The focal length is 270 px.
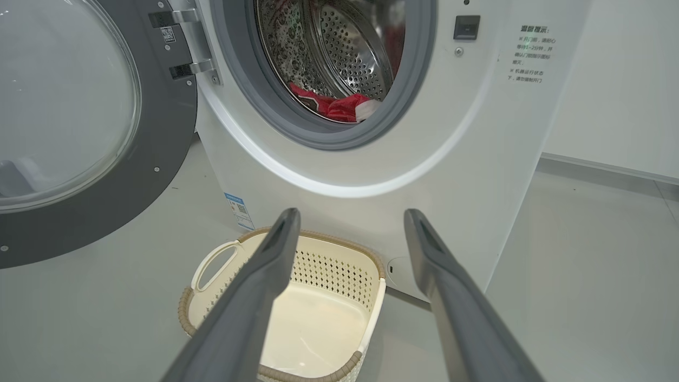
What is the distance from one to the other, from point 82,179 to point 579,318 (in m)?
0.841

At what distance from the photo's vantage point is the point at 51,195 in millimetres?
323

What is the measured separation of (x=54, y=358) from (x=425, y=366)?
67.7 cm

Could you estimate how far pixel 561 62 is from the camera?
0.229m

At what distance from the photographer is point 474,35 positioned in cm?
26.3

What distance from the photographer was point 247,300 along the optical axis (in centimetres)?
6.9

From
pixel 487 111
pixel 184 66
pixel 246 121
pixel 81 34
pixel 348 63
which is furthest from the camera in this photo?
pixel 348 63

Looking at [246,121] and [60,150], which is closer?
[60,150]

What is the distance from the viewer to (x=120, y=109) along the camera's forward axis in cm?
36.3

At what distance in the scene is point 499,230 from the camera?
33.7 centimetres

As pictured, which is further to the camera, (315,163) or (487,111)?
(315,163)

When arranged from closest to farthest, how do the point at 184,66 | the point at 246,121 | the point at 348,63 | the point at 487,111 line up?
1. the point at 487,111
2. the point at 184,66
3. the point at 246,121
4. the point at 348,63

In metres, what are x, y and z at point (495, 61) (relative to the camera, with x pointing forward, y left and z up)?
(0.253, -0.145, 0.121)

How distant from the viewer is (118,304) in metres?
0.546

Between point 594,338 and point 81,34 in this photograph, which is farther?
point 594,338

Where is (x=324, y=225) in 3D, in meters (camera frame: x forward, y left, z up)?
(0.496, 0.030, -0.062)

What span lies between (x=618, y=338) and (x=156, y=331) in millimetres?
853

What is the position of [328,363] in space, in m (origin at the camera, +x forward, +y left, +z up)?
(0.427, 0.019, -0.289)

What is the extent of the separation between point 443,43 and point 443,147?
0.362 feet

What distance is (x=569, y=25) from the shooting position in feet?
0.703

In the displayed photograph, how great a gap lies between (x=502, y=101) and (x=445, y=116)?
0.063 m

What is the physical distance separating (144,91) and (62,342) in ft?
1.711

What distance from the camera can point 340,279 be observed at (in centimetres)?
50.8
